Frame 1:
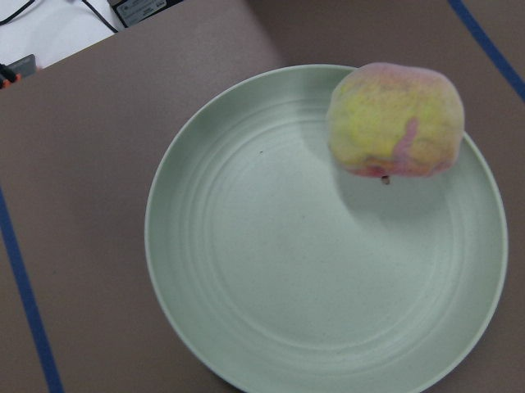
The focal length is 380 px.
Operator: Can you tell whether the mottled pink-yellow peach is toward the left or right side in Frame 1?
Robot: right
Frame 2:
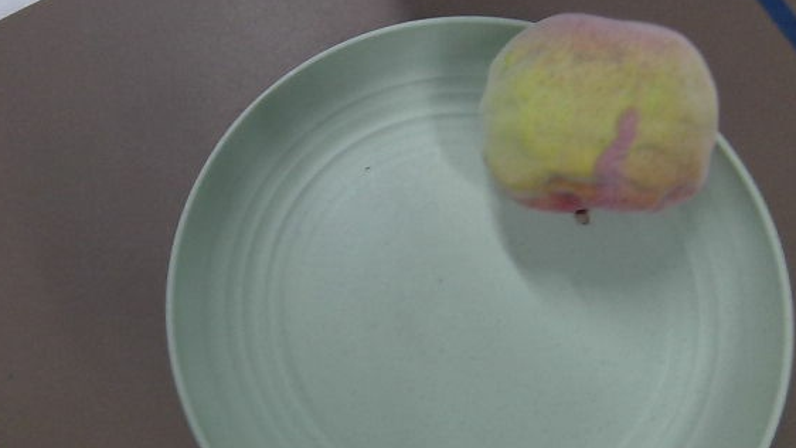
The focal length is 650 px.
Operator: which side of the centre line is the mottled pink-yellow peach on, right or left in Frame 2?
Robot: right
